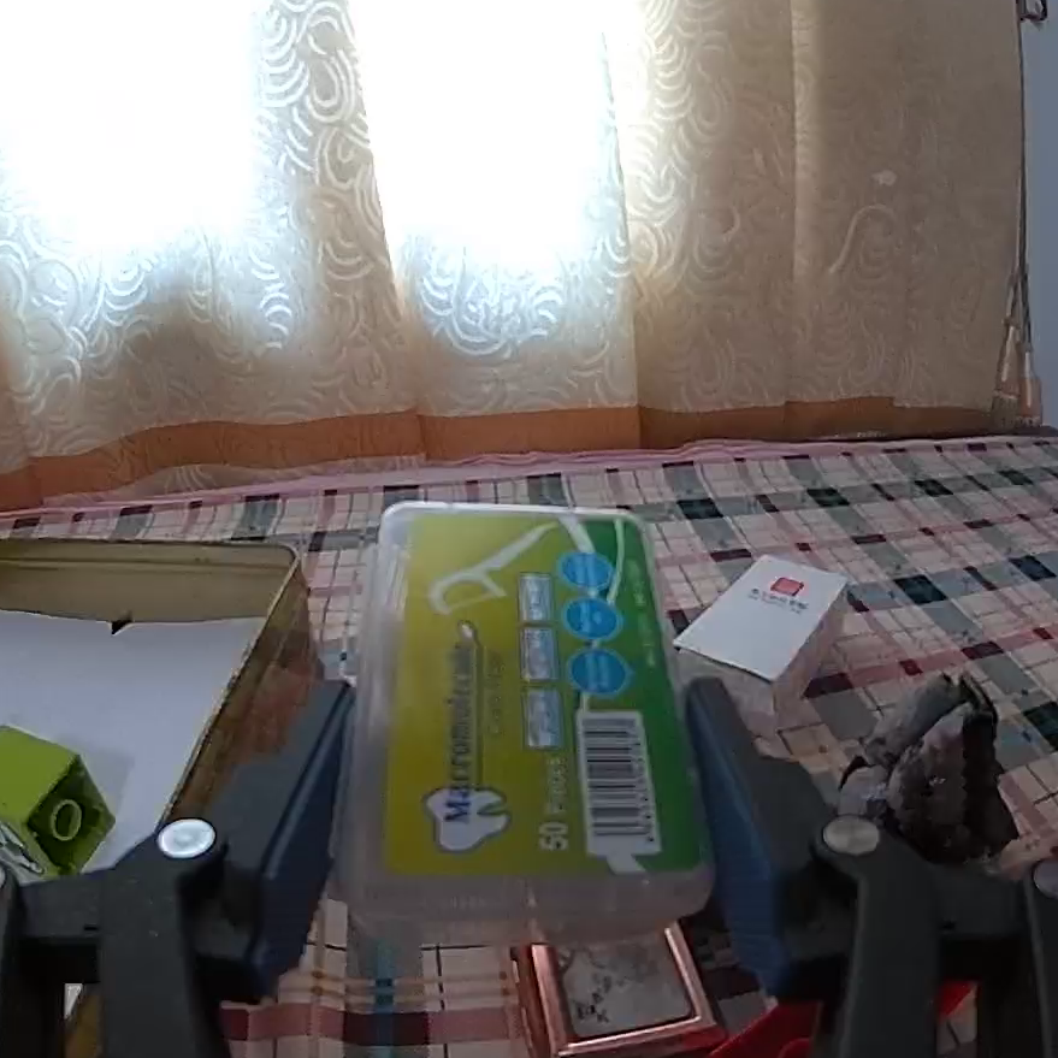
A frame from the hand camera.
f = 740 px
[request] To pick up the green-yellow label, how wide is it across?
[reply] Roughly 4.3 cm.
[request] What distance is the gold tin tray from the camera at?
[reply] It's roughly 28.3 cm from the lens.
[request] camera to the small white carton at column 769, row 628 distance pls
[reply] Maybe 25.3 cm.
